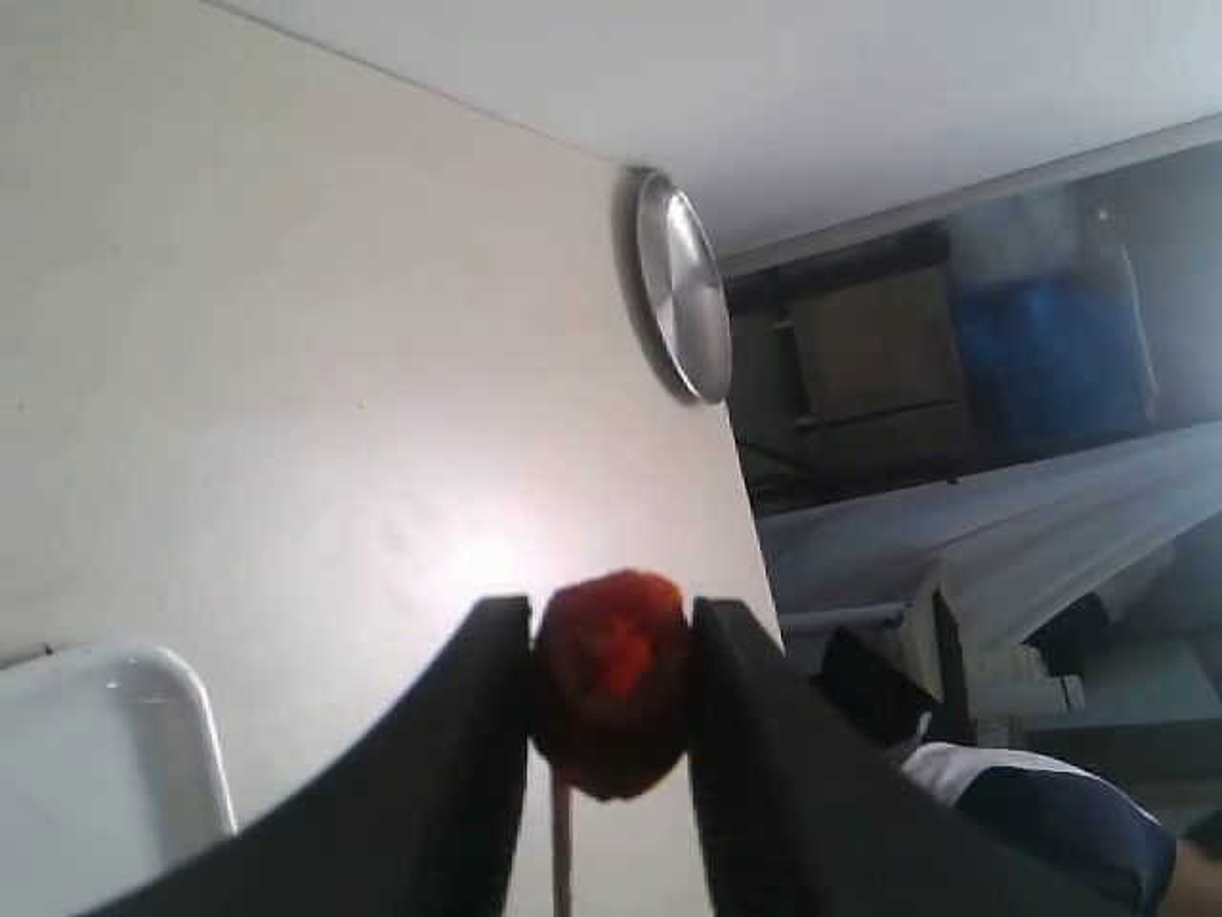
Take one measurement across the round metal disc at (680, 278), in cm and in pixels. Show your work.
Actual size ≈ 20.5 cm
Endpoints: (654, 173), (711, 401)
Size in the image = sqrt((711 - 654)^2 + (401 - 173)^2) = 235 px
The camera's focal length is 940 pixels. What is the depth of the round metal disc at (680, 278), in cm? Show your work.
Distance = focal length * actual size / size in the image = 940 * 20.5 / 235 = 82.0 cm
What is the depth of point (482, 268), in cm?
52.8
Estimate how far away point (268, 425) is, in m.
0.351
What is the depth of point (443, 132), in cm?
52.4
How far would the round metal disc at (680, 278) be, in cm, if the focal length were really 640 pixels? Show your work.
Distance = focal length * actual size / size in the image = 640 * 20.5 / 235 = 55.8 cm
